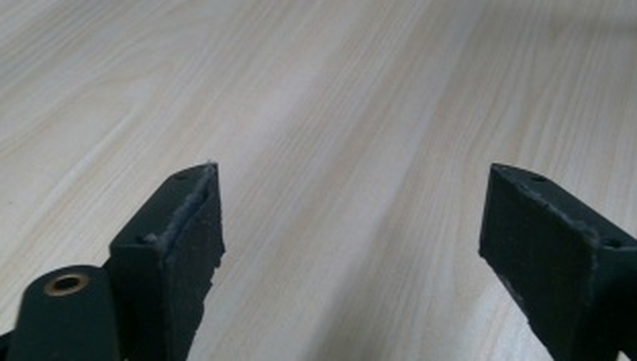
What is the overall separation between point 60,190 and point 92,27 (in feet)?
0.330

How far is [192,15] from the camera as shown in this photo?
23.4 centimetres

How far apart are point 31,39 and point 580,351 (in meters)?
0.263

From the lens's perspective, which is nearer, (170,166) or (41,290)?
(41,290)

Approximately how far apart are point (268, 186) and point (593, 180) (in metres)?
0.131

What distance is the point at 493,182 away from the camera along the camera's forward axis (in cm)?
9.9

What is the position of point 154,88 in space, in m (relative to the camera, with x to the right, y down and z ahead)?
(-0.077, -0.043, 0.206)

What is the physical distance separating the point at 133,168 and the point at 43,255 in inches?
1.80

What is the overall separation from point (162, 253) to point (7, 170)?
0.155m

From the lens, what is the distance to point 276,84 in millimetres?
207

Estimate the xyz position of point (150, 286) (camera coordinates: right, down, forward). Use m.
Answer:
(-0.026, 0.016, 0.069)

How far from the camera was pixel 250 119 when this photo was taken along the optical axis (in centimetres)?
19.6

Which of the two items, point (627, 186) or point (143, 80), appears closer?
point (627, 186)

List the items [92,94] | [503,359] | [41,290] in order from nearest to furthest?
[41,290]
[503,359]
[92,94]

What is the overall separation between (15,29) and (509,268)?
26.0 cm

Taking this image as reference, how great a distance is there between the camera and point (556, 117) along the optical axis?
7.75 inches

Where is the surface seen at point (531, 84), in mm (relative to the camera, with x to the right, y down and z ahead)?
(100, -45, 207)

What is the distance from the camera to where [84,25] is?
0.230m

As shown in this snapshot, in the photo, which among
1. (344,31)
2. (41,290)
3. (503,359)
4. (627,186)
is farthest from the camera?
(344,31)

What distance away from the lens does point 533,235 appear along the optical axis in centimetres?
8.4

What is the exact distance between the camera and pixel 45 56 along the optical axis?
0.713 feet

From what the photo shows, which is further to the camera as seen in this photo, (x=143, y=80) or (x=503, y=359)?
(x=143, y=80)

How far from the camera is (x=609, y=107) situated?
0.200 m
